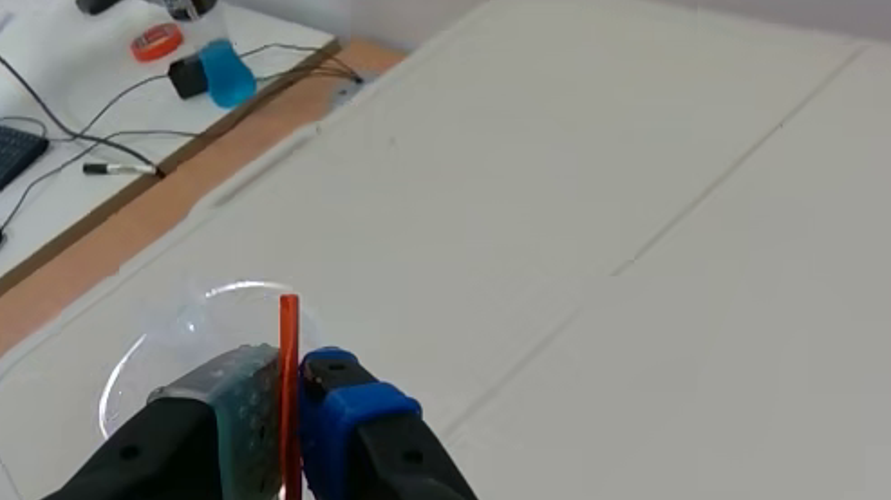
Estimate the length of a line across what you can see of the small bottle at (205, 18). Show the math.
Physical size: about 6.0 cm
Edges: (183, 30), (222, 10)
Size in pixels = sqrt((222 - 183)^2 + (30 - 10)^2) = 44 px
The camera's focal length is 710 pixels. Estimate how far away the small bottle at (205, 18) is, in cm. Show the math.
Depth = focal length * physical size / size in pixels = 710 * 6.0 / 44 = 96.8 cm
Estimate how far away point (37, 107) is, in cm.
124.2
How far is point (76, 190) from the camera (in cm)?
101.4
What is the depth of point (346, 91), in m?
0.982
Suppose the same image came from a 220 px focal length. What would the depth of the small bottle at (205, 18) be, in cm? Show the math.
Depth = focal length * physical size / size in pixels = 220 * 6.0 / 44 = 30.0 cm
